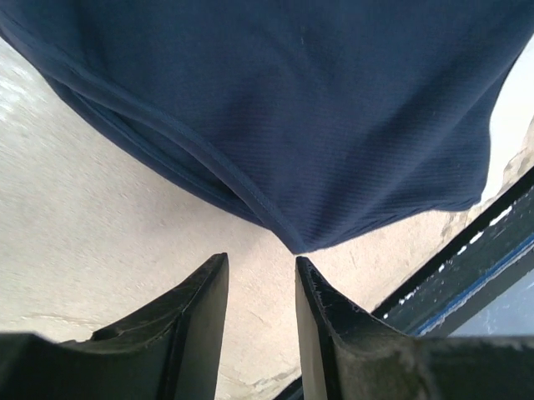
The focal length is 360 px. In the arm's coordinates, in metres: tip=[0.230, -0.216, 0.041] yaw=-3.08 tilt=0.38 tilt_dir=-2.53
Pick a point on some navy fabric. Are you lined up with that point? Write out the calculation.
Navy fabric: at (304, 107)
Going straight down, the gripper lands at: (242, 215)
Offset right in the image ≈ 0.027 m
Offset up in the image ≈ 0.052 m
Image right, in the arm's axes = (cos(yaw), sin(yaw)) = (cos(-3.08), sin(-3.08)) = (-0.998, -0.062)
Image up, in the arm's axes = (-sin(yaw), cos(yaw)) = (0.062, -0.998)
Move = offset right · image right + offset up · image up = 0.027 · (-0.998, -0.062) + 0.052 · (0.062, -0.998) = (-0.024, -0.054) m
Target = tip + move = (0.230, -0.216) + (-0.024, -0.054) = (0.206, -0.270) m
Distance to move = √((-0.024)² + (-0.054)²) = 0.059 m
Lined up (within 0.02 m)? 0.059 ≥ 0.02, so no
